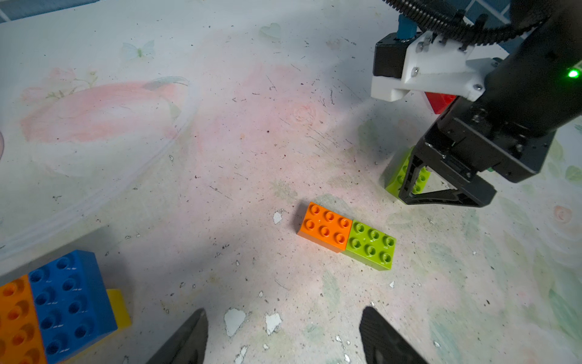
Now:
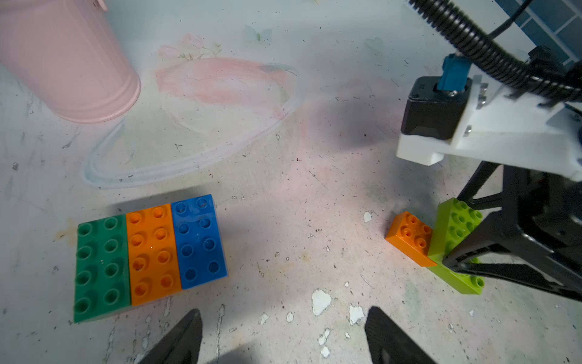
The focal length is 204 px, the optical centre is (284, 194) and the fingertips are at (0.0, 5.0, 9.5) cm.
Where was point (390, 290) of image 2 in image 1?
[307, 287]
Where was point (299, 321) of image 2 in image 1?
[212, 348]
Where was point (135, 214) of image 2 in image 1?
out of view
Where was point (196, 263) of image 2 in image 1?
[60, 333]
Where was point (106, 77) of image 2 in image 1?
out of view
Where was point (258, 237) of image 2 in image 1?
[159, 272]
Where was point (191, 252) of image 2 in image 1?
[51, 323]
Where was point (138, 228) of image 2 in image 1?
out of view
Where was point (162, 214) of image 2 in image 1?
[14, 290]
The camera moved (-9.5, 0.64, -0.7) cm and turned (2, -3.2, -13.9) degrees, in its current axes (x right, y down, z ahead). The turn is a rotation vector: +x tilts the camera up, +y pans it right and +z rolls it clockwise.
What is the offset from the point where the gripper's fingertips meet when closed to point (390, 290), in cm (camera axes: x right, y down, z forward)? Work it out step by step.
Same point in image 1: (307, 287)
Lens distortion: small
Without the rotation = (307, 287) rotated by (-2, 3.2, 13.9) degrees = (295, 300)
Shift in x = 295 - 390 = -95 px
Pixels from centre = 295 - 284 = 11 px
Depth = (focal length * move right - pixels from centre * move ahead) / shift = (204 * (-9.5) - 11 * (-0.7)) / (-95) = (-1938 - (-7.7)) / (-95) = -1930.3 / (-95) = 20.3 cm
Right of the camera ≈ 10.5 cm
Down from the camera ≈ 8.9 cm
From the fingertips = (right, down, depth) - fingertips = (10.5, 8.9, 20.3) - (0.0, 5.0, 9.5) = (10.5, 3.9, 10.8) cm
Between the fingers? no
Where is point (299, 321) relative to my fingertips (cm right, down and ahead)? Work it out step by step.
Same point in image 1: (212, 348)
Lens distortion: small
Without the rotation = (212, 348) rotated by (-2, 3.2, 13.9) degrees = (187, 335)
Shift in x = 187 - 299 = -112 px
Pixels from centre = 187 - 284 = -97 px
Depth = (focal length * move right - pixels from centre * move ahead) / shift = (204 * (-9.5) - (-97) * (-0.7)) / (-112) = (-1938 - 67.9) / (-112) = -2005.9 / (-112) = 17.9 cm
Right of the camera ≈ 1.3 cm
Down from the camera ≈ 10.4 cm
From the fingertips = (right, down, depth) - fingertips = (1.3, 10.4, 17.9) - (0.0, 5.0, 9.5) = (1.3, 5.4, 8.4) cm
Between the fingers? no
